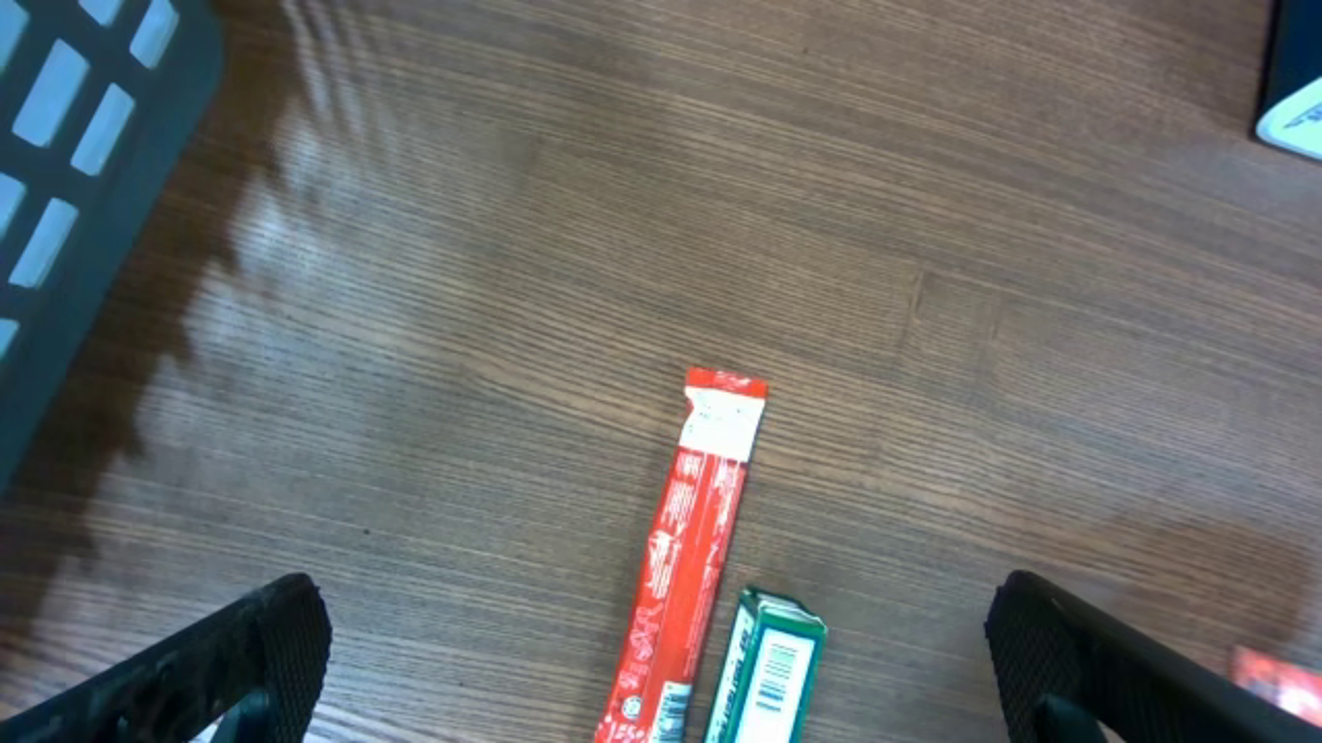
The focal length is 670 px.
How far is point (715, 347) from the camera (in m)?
0.264
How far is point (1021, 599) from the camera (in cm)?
8.8
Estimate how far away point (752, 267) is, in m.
0.269
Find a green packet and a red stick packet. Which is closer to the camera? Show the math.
Green packet: pixel (777, 632), depth ~ 22.4 cm
Red stick packet: pixel (728, 399), depth ~ 25.3 cm
Depths: 22.4 < 25.3
Closer: green packet
